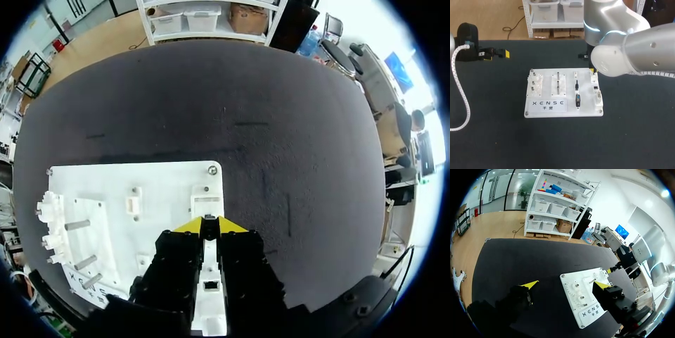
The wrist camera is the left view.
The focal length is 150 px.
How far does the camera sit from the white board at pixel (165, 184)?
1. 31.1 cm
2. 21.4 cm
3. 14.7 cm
3
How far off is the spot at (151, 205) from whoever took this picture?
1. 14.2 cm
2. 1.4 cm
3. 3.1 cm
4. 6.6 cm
1
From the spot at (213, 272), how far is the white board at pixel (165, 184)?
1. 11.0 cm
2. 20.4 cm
1
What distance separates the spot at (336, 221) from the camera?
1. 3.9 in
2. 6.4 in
2
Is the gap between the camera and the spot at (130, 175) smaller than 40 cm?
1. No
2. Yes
2
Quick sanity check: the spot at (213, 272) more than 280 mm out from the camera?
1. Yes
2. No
2
